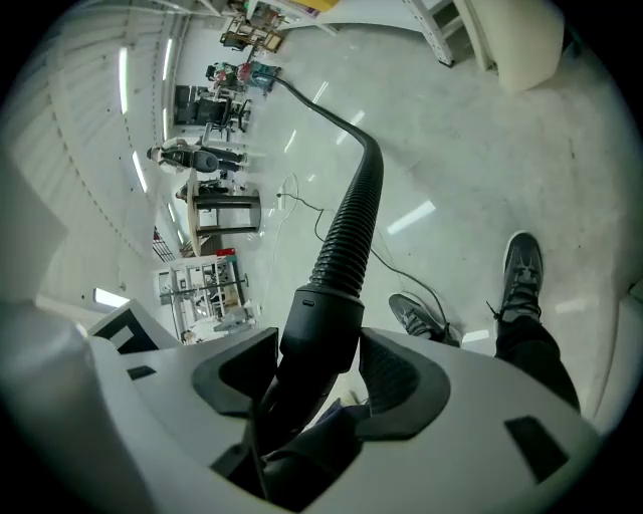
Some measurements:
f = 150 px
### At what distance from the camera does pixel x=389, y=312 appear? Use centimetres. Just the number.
55.6

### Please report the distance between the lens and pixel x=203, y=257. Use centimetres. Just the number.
407.1

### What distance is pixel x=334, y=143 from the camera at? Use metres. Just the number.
0.662

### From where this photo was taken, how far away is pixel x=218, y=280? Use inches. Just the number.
152.4

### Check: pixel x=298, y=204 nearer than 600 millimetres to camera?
no

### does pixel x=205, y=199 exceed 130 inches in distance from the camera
no

